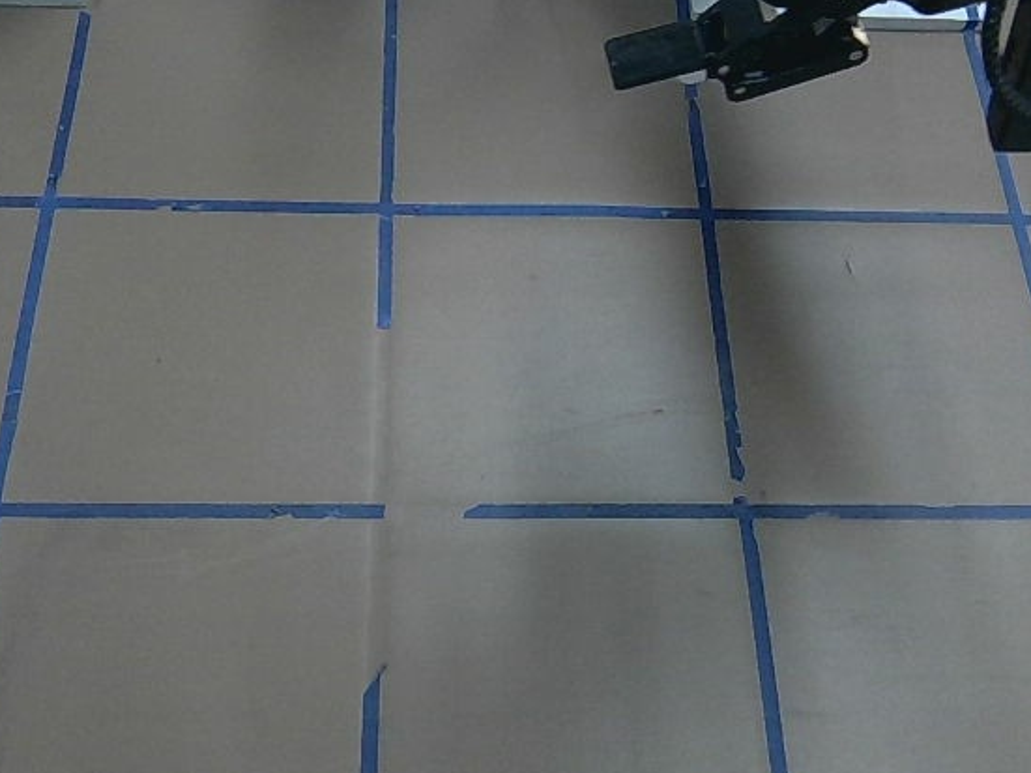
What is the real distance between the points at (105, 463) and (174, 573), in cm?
9.2
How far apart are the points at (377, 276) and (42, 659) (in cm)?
33.9
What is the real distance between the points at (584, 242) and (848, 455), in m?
0.241
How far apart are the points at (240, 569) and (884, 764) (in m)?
0.414
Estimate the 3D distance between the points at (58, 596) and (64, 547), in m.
0.031
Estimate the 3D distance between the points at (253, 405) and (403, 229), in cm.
17.4
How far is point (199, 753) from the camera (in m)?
0.770
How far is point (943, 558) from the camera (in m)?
0.857
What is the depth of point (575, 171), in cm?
99.5
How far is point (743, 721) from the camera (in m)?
0.796
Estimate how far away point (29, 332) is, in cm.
90.6
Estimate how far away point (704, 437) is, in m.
0.892
